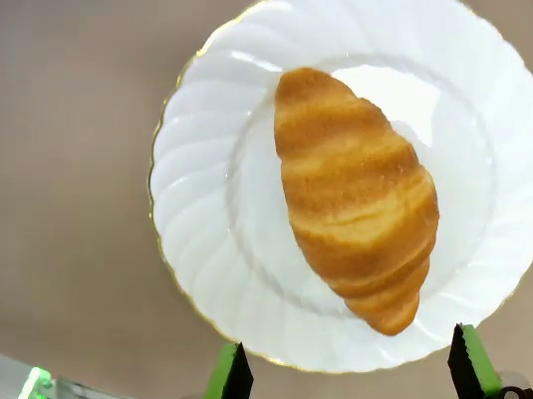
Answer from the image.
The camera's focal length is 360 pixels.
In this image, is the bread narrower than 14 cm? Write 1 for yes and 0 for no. 1
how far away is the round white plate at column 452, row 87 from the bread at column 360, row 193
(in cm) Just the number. 7.8
